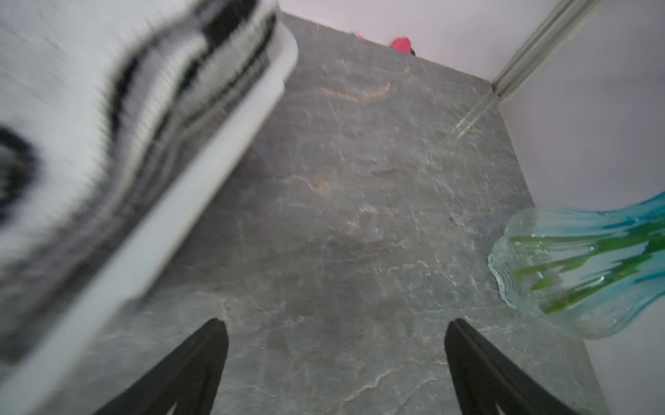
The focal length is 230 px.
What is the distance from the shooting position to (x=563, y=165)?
0.37m

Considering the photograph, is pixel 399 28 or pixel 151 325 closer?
pixel 151 325

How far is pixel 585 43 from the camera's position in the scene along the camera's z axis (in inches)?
13.73

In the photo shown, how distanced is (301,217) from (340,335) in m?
0.11

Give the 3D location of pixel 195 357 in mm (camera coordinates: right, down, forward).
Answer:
(-44, 46, 75)

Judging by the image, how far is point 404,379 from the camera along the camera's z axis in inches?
7.81

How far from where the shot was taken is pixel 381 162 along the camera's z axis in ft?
0.98

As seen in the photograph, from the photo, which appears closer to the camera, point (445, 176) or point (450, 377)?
point (450, 377)

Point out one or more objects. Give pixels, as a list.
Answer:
- basket (222,150)

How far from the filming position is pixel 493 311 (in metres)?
0.25

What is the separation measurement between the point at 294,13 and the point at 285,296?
16.43 inches

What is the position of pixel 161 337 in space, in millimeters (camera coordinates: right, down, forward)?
(-125, 91, 171)

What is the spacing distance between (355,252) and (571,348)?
25.8cm

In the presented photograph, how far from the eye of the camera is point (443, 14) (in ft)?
1.19

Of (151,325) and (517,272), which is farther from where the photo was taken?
(517,272)

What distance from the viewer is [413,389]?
19.7cm

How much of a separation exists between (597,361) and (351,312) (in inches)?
10.98

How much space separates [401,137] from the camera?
330 millimetres
